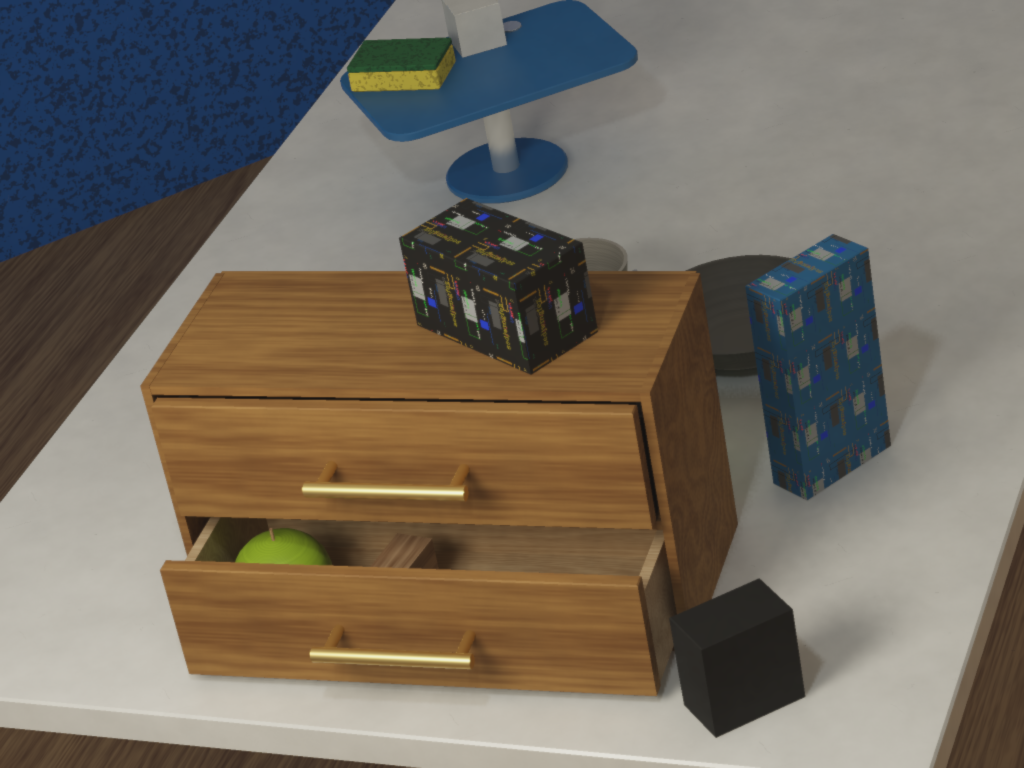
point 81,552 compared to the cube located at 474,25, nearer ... Point 81,552
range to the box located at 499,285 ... 7ft
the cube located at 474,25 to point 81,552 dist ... 2ft
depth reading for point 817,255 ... 7ft
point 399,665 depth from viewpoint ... 7ft
